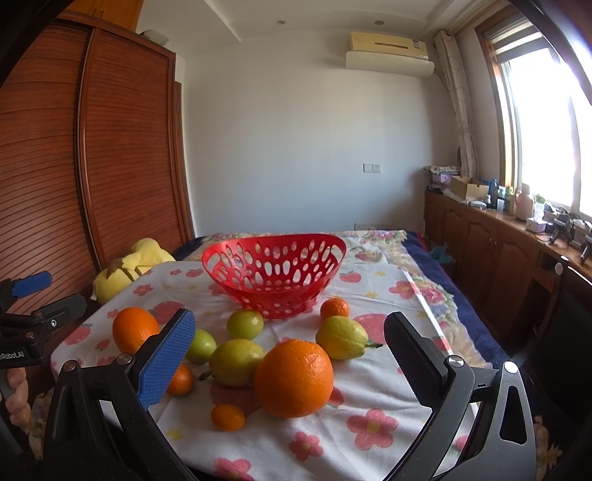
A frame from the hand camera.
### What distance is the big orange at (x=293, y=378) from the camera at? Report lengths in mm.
175 millimetres

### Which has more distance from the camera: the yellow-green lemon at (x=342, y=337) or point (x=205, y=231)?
Point (x=205, y=231)

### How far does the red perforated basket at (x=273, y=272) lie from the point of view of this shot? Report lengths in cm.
48.3 centimetres

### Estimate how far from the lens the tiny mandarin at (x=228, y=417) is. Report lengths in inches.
6.8 inches

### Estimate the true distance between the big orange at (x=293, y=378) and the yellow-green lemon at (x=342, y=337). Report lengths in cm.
9.9 centimetres

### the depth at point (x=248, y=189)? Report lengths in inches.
88.3 inches

